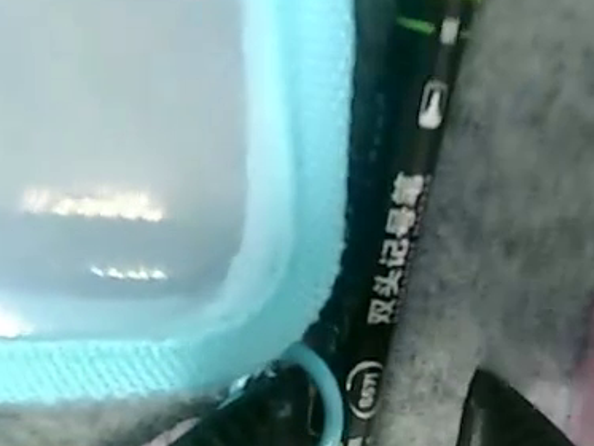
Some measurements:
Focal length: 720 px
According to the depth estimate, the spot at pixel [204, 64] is 0.113m from the camera.
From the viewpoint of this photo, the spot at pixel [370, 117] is 0.113m away.
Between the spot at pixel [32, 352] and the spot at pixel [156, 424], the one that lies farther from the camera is the spot at pixel [156, 424].
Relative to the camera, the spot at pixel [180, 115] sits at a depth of 0.116m.
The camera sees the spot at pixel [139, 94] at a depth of 0.116m.
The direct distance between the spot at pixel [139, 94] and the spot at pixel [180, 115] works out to 0.007m.
